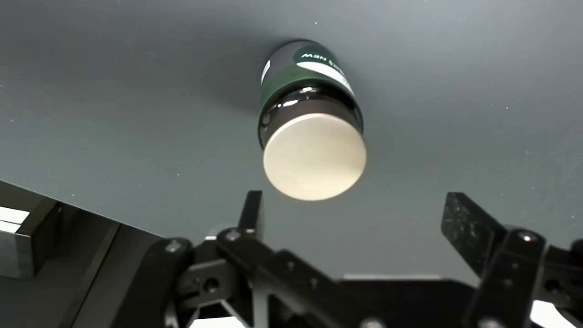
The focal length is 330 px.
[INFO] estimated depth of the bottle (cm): 16.5
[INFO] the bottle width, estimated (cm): 6.1
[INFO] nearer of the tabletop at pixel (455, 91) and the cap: cap
